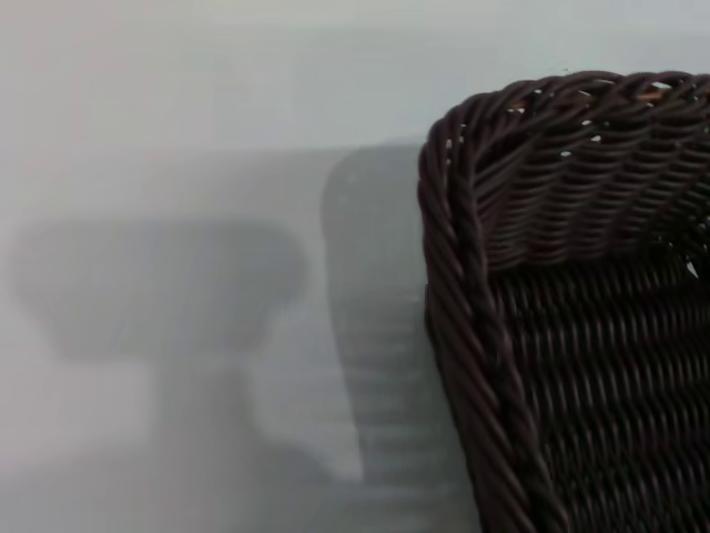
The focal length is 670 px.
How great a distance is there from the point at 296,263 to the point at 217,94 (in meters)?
0.10

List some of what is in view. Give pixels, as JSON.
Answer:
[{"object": "brown basket", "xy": [555, 278]}]

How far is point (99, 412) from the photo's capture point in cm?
27.1

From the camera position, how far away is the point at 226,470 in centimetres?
27.4

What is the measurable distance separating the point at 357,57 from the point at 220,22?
7.5cm

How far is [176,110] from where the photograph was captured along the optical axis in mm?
333

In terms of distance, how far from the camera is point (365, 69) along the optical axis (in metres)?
0.37

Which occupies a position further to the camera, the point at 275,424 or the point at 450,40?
the point at 450,40

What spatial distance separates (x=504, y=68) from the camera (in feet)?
1.29

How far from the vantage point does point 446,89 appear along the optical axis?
37.7 centimetres

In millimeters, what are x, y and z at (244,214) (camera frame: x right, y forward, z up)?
(-49, 320, 26)

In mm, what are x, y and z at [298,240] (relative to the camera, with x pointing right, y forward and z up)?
(-23, 321, 14)

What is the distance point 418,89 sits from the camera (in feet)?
1.23

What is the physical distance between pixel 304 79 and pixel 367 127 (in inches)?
1.66

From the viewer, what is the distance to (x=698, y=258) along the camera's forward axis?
354 mm

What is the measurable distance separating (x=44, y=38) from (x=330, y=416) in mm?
228

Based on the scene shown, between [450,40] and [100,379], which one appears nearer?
[100,379]
